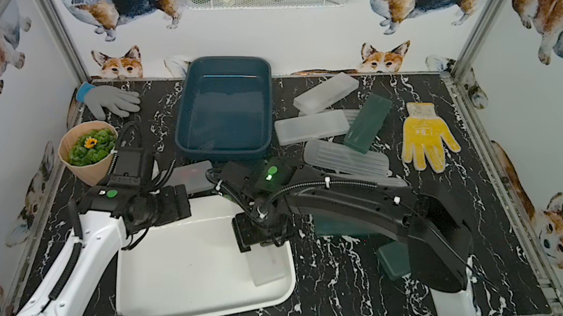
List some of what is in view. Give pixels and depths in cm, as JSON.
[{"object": "grey work glove", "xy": [101, 98], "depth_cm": 118.5}, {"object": "clear pencil case", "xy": [314, 98], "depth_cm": 113.9}, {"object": "beige pot with green plant", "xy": [82, 144], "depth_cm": 93.2}, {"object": "teal plastic storage box", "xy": [224, 107], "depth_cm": 115.9}]
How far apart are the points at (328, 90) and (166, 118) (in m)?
0.48
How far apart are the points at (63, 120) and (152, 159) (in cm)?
62.3
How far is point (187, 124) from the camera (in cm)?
110.7
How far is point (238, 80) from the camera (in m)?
1.21
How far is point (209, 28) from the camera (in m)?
1.16
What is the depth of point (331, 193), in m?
0.56
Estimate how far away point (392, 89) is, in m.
1.21
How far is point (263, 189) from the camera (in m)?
0.60
